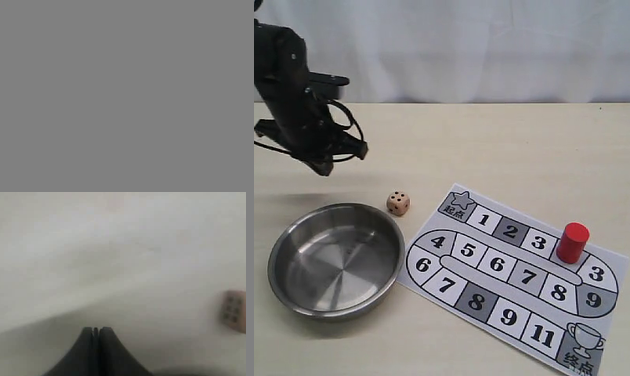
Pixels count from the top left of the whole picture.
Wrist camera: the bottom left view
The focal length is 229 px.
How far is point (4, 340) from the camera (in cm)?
18.9
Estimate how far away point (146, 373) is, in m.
0.075
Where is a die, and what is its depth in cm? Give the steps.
Location: (234, 311)
Edges: (234, 290), (234, 331)
Apparent size = 331 - 290 = 41 px
Real size ≈ 3.1 cm
Depth = focal length * real size / apparent size = 229 * 3.1 / 41 = 17.3 cm
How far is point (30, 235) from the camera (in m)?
0.181
